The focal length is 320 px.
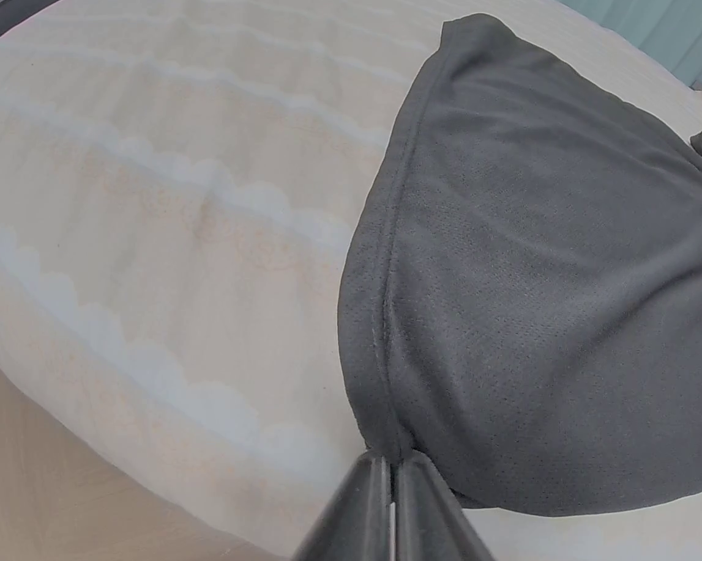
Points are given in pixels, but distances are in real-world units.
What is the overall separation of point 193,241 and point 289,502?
102 mm

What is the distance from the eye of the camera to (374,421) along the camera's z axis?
97 mm

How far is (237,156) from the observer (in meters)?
0.15

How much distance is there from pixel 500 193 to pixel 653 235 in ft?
0.39

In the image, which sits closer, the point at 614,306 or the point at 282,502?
the point at 282,502

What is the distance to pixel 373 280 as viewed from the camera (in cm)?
11.5

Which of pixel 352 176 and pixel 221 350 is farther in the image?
pixel 352 176

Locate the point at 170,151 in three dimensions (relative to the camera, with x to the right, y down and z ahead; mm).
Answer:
(-92, -64, 145)

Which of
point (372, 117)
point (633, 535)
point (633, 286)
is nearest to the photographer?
point (633, 535)

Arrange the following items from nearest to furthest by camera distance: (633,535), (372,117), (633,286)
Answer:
1. (633,535)
2. (633,286)
3. (372,117)

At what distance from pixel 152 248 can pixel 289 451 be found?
0.09m

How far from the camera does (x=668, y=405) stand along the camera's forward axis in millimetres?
102

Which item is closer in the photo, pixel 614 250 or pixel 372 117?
pixel 614 250

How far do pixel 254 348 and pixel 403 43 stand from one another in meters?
0.28

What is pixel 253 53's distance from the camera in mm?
204

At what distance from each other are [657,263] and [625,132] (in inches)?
6.32

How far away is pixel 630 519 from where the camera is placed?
0.08m

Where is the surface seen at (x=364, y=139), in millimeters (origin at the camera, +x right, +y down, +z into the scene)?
(6, -77, 165)

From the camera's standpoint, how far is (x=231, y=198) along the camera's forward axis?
13.3cm

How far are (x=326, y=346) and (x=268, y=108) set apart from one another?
0.14 m

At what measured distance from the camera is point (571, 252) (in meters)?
0.14

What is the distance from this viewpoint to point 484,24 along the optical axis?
23.9 cm

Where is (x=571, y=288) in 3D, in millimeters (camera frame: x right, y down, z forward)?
(99, 3, 123)
